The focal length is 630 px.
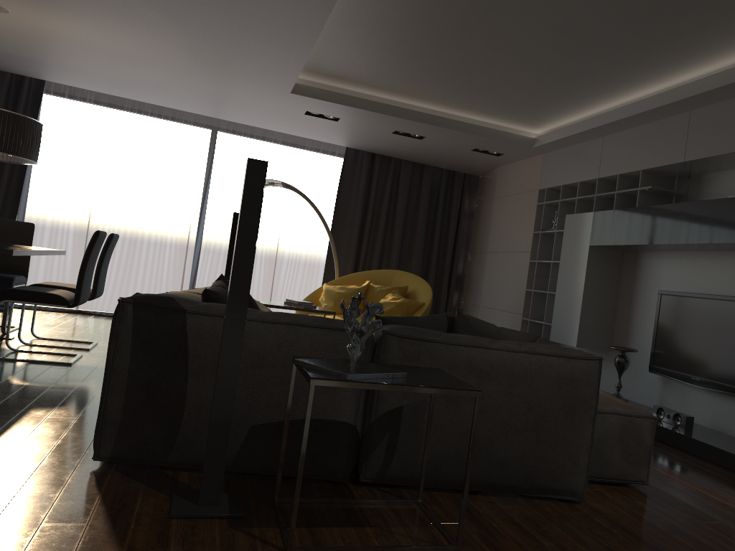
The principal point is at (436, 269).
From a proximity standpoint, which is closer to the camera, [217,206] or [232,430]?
[232,430]

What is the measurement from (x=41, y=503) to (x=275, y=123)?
5795mm

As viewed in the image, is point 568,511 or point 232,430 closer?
point 232,430

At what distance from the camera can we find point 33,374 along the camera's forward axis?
398cm

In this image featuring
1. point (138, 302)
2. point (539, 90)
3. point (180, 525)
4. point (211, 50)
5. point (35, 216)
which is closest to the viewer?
point (180, 525)

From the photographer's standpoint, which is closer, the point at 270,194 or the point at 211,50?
the point at 211,50

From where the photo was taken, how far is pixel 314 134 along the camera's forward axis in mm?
7641

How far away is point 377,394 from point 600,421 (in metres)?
1.21

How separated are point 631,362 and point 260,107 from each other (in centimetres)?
452

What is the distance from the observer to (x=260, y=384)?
8.49ft

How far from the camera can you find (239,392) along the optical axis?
2570 mm

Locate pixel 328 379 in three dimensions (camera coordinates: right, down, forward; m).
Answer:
(-0.35, 0.36, 2.03)

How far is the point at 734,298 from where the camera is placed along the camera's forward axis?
4.52m

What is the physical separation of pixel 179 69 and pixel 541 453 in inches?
187

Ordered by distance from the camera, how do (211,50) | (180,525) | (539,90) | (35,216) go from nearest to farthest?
(180,525), (211,50), (539,90), (35,216)

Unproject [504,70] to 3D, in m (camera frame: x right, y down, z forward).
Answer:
(0.55, -1.60, 5.09)

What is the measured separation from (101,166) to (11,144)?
3011mm

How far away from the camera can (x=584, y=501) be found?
2940 mm

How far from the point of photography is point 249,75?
5544 millimetres

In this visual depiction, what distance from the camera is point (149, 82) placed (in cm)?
625

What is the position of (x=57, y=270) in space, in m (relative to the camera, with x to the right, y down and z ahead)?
(-4.37, 0.02, 7.26)

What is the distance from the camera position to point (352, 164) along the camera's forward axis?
834 centimetres

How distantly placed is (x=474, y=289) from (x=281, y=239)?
8.65ft
